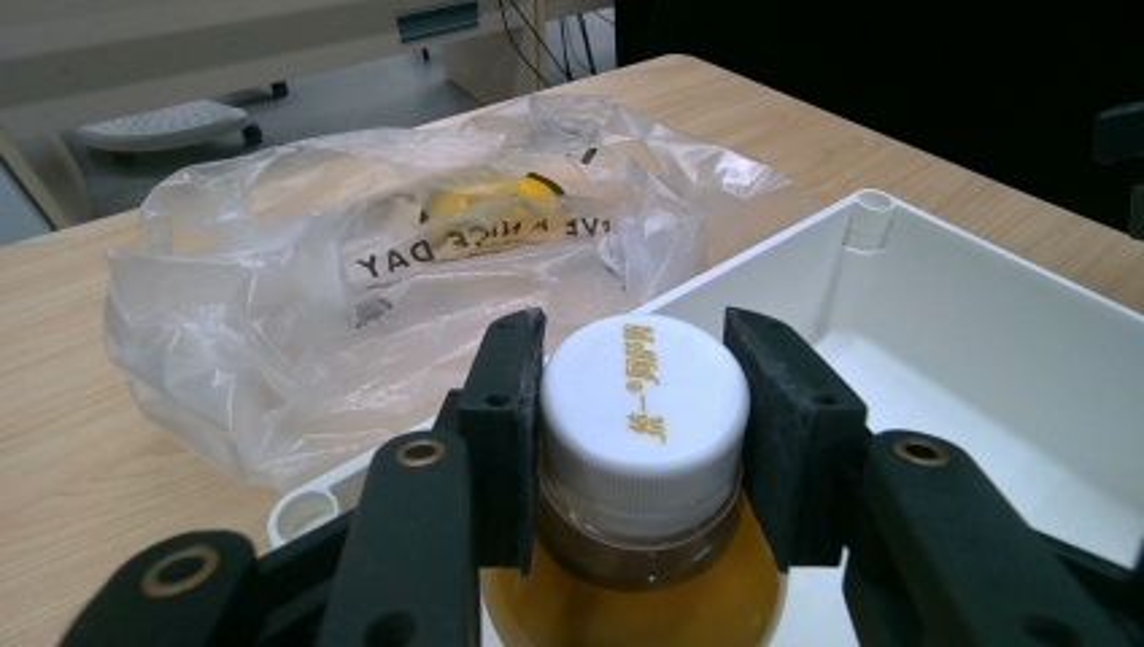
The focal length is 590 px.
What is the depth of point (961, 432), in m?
0.277
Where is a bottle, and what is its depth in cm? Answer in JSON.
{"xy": [654, 559], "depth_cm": 8.3}
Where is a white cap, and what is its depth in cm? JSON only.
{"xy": [646, 400], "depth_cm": 8.4}
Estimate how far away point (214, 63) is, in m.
1.196
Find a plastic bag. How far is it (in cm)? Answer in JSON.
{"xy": [322, 268], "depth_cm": 27.9}
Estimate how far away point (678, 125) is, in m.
0.518
